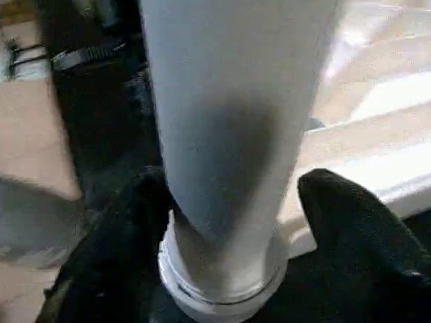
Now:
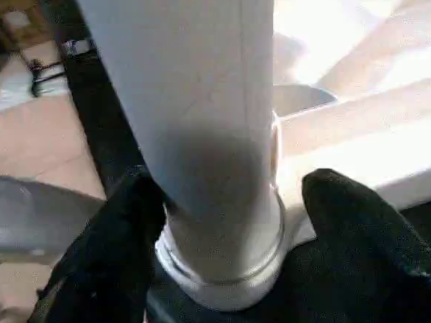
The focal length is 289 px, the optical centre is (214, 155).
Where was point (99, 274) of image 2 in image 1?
on the gripper
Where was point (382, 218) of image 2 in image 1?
on the gripper
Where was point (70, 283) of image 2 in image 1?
on the gripper
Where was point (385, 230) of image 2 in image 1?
on the gripper
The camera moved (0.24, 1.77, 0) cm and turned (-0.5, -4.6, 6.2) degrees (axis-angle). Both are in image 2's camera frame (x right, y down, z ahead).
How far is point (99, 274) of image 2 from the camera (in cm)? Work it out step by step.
Match in image 1: it moves with the camera, so can't triangulate
Depth ≈ 6.2 cm
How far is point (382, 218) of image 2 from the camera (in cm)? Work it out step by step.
Match in image 1: it moves with the camera, so can't triangulate
Depth ≈ 7.0 cm
